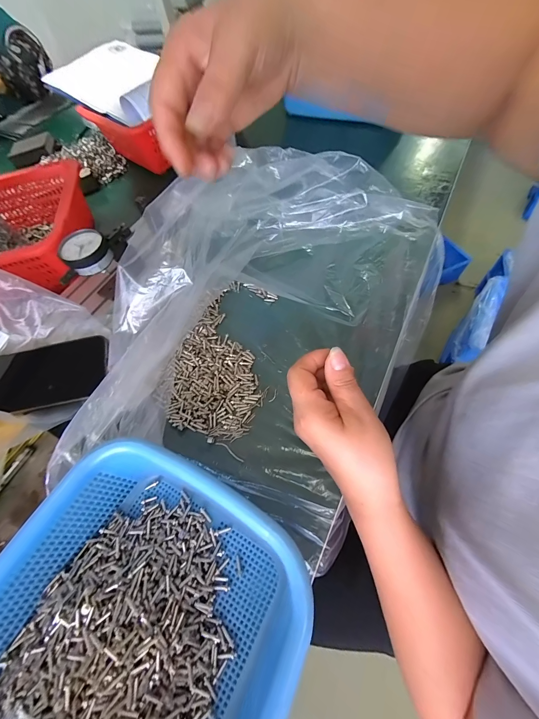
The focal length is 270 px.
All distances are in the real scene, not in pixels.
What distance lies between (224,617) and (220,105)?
1.209ft

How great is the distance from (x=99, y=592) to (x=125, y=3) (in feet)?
5.408

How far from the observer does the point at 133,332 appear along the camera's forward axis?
1.044 feet

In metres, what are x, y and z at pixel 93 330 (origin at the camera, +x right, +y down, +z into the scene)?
(-0.221, -0.037, 0.344)

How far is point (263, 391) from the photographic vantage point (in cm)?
30.6

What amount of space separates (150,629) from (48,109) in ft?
4.230

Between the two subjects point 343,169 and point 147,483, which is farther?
point 343,169

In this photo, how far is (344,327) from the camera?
1.020 feet

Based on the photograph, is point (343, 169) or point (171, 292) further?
point (343, 169)

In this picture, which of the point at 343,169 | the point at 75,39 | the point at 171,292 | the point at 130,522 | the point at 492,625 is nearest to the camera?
the point at 492,625

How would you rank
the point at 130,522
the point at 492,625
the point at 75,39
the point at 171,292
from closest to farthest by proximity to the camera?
the point at 492,625
the point at 130,522
the point at 171,292
the point at 75,39

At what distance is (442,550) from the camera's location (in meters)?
0.237

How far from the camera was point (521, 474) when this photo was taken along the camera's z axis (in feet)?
0.607

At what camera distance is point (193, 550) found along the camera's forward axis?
233mm

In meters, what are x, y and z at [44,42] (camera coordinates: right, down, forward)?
(-1.001, -1.415, 1.221)

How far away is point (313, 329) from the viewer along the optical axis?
0.328 meters

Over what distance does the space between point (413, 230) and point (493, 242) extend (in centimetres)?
120.4

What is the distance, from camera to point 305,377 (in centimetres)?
22.7

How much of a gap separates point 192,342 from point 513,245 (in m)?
1.522

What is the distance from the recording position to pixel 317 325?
12.96 inches

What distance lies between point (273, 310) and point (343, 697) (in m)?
1.126

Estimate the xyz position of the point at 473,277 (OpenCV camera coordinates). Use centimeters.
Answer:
(101.7, -41.0, 136.7)

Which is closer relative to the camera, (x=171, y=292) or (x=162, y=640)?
(x=162, y=640)
